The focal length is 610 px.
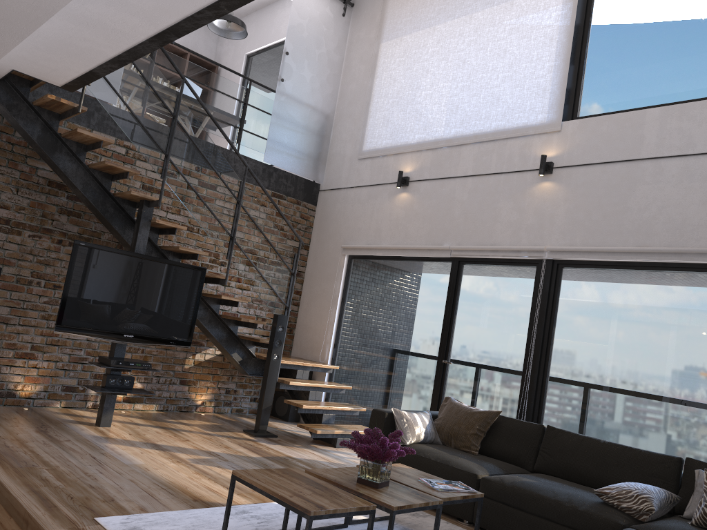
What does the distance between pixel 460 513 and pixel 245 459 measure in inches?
70.8

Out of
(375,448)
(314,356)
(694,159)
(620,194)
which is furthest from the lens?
(314,356)

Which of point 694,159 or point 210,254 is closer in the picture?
point 694,159

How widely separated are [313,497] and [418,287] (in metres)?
3.81

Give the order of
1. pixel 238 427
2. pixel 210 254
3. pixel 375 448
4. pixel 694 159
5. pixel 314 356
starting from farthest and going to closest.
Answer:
pixel 314 356, pixel 210 254, pixel 238 427, pixel 694 159, pixel 375 448

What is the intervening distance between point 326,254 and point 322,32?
9.23 feet

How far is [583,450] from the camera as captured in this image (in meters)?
4.30

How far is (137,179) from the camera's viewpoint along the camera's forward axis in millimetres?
6202

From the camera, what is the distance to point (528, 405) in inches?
207

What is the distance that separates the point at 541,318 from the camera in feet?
17.4

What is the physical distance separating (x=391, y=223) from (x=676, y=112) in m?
3.00

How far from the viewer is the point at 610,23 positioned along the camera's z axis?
17.7 ft

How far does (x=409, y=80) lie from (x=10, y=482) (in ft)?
18.2

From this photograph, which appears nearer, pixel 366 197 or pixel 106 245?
pixel 106 245

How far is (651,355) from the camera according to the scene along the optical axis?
15.3 ft

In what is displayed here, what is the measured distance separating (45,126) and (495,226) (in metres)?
4.07

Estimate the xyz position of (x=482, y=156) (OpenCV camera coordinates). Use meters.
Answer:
(1.27, -1.17, 6.06)

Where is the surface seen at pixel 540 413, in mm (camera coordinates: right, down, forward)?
(1589, 1176, 5191)

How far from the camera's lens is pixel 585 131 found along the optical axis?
209 inches

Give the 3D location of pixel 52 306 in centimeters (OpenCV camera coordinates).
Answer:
(-280, 30, 570)

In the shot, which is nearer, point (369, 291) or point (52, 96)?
point (52, 96)

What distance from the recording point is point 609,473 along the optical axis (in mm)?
4108

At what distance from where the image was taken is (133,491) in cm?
364
